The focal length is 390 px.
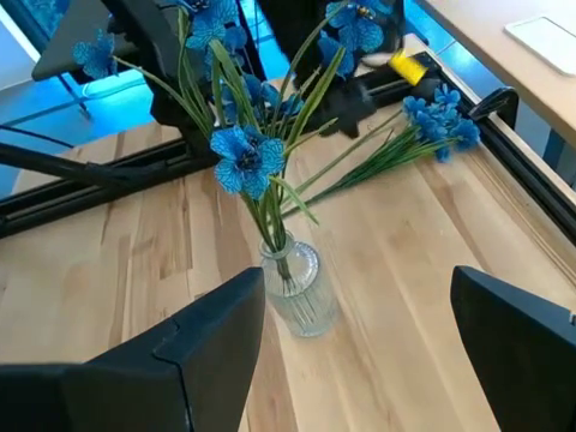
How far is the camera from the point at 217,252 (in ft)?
1.652

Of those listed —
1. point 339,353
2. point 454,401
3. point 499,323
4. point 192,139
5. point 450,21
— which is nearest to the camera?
point 499,323

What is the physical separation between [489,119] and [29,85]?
12.161 ft

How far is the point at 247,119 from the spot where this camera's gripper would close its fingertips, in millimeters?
140

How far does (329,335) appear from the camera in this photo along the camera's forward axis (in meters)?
0.390

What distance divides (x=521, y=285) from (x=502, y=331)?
34.6 cm

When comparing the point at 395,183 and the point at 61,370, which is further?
the point at 395,183

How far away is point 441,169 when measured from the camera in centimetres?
48.9

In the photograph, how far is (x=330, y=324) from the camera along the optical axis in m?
0.392

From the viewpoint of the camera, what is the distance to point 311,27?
0.331 metres

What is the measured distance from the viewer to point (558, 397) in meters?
0.060

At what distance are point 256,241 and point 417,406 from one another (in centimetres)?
26.4

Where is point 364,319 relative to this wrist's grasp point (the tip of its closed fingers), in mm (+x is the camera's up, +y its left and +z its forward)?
(-87, -57, 282)

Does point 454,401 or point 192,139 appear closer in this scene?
point 454,401

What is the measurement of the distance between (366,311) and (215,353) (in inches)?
13.56

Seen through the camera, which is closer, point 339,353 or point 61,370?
point 61,370

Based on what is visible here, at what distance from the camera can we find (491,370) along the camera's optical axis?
3.18 inches

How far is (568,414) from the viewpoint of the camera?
58 mm

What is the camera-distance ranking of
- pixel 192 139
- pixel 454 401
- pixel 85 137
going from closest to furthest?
pixel 454 401
pixel 192 139
pixel 85 137

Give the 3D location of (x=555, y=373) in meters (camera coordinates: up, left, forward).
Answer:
(-0.027, -0.045, 0.061)

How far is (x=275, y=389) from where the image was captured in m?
0.372

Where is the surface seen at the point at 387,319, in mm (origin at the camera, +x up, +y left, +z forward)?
(-104, -100, 383)

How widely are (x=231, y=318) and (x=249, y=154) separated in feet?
0.408

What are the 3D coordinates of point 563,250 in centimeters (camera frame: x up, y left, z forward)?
(-3.5, -28.5, 37.3)

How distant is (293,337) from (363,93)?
0.250 m

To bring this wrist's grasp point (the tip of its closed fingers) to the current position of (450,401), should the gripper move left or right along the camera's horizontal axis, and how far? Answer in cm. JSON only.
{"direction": "right", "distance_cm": 11.8}

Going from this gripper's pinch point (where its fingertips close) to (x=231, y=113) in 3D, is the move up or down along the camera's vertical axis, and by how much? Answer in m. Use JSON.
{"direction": "up", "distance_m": 0.078}
